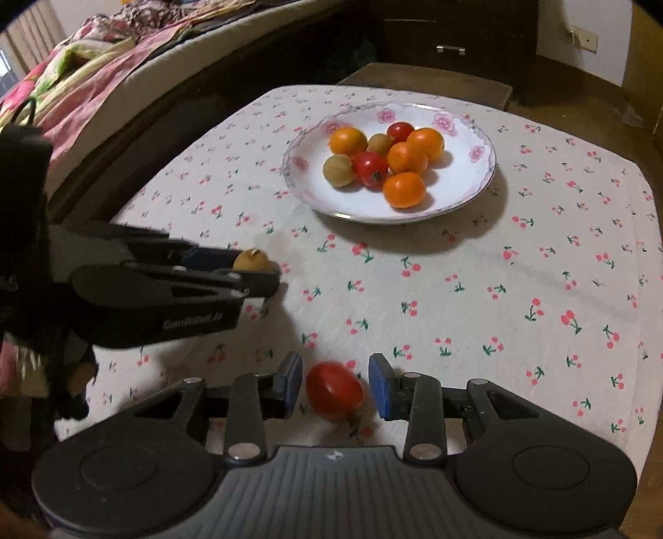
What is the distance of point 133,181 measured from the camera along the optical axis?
0.376 m

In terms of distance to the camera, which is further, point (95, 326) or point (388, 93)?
point (388, 93)

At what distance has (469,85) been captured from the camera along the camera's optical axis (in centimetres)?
38.5

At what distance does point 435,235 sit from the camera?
0.227 meters

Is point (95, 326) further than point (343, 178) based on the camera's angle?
No

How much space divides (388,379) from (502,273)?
0.145 m

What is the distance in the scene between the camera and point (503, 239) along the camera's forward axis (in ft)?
0.698

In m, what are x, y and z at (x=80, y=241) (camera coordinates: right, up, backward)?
(-0.151, 0.027, -0.136)

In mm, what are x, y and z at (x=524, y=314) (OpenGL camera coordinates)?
(129, -18, -180)

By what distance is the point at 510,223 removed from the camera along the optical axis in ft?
0.720

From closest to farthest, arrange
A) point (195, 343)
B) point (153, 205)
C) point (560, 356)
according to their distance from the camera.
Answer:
point (560, 356) → point (195, 343) → point (153, 205)

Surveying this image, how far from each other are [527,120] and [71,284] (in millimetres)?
441

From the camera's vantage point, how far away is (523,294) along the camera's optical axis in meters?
0.187

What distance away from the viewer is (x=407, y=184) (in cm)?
22.0

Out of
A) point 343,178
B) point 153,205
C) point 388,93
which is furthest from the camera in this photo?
point 388,93

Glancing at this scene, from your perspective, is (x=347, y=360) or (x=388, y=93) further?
(x=388, y=93)

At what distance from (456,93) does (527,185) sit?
0.239 metres

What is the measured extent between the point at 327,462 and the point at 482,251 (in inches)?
7.99

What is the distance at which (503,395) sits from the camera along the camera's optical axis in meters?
0.077

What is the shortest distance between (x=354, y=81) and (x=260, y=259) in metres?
0.413

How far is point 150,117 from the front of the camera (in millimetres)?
365

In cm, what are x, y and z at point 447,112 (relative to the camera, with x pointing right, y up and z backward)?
(11.6, 18.0, -26.5)

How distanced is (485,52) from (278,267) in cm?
100.8
